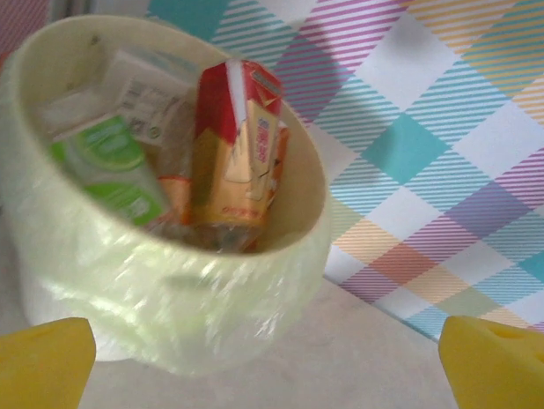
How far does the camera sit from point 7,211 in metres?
0.21

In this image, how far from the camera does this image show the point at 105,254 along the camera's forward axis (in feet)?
0.64

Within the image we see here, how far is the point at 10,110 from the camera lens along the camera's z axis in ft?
0.63

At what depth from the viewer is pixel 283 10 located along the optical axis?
41.0 centimetres

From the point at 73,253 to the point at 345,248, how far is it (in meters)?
0.52

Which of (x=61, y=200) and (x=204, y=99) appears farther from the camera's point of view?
(x=204, y=99)

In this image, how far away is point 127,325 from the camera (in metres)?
0.23

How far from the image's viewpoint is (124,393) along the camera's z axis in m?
0.40

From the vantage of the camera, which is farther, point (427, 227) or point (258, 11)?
point (427, 227)

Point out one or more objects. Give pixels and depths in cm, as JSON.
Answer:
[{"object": "bin", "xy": [163, 309], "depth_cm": 23.2}, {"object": "red-and-orange-labelled bottle", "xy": [238, 159], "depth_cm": 26.6}]

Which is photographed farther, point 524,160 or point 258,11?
point 524,160

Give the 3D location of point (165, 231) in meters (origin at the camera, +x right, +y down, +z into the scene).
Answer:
(-0.077, 0.019, 0.247)

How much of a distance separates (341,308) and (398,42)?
474 millimetres

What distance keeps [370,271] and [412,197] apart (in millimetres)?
190

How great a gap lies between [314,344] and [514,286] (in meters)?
0.38

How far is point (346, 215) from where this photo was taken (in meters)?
0.60

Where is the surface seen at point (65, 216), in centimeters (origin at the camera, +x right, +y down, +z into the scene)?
(-11.5, 0.7, 18.9)

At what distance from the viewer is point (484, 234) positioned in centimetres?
57.2
